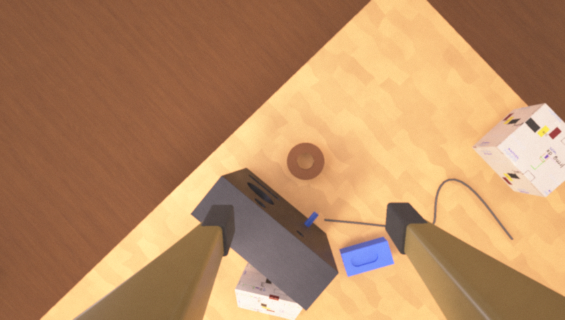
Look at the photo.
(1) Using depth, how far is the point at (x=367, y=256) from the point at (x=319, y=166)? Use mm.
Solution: 189
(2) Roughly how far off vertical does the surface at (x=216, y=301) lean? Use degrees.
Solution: 90
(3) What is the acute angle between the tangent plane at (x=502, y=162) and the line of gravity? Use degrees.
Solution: 0
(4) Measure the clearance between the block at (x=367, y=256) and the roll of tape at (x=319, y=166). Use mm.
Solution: 148
